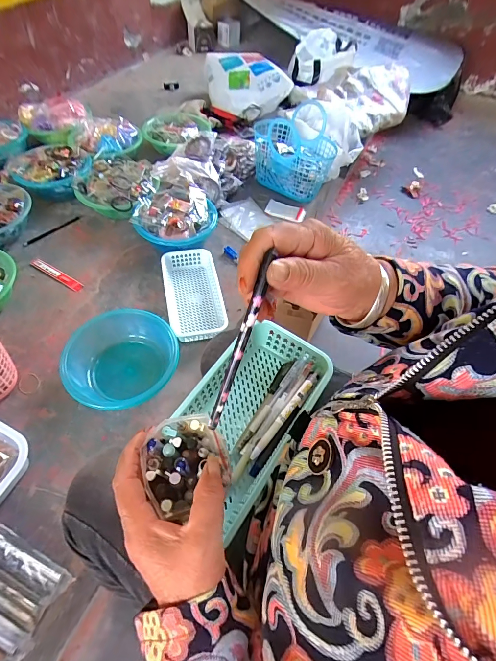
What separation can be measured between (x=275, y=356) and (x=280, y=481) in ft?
0.693

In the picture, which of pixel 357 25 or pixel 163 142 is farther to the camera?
pixel 357 25

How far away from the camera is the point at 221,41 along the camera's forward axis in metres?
2.249

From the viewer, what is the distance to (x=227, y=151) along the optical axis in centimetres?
115.6

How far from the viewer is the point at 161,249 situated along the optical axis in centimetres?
90.1

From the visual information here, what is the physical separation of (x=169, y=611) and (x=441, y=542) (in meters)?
0.186

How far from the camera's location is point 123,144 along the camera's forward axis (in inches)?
45.30

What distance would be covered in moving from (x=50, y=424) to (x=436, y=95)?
2378 millimetres

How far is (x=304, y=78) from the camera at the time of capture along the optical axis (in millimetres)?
1708

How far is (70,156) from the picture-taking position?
103.7cm

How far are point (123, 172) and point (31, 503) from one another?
2.931 feet

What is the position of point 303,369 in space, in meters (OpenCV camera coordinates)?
(0.073, 0.052, 0.438)

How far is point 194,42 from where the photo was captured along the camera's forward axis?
215.5 centimetres

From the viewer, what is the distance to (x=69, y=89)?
1.564 metres

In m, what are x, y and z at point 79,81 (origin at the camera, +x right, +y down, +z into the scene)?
(-0.815, -1.201, 1.625)

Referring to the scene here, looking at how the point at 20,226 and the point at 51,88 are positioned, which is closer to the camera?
the point at 20,226

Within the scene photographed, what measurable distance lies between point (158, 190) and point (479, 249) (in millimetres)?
1263

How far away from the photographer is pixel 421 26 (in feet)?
6.795

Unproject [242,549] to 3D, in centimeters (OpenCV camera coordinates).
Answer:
(-0.6, 23.4, 35.2)

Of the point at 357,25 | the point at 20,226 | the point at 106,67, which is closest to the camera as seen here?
the point at 20,226

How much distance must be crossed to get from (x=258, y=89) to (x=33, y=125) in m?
0.955

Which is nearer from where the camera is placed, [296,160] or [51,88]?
[296,160]

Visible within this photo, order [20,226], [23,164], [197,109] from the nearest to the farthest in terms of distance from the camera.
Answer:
[20,226] < [23,164] < [197,109]
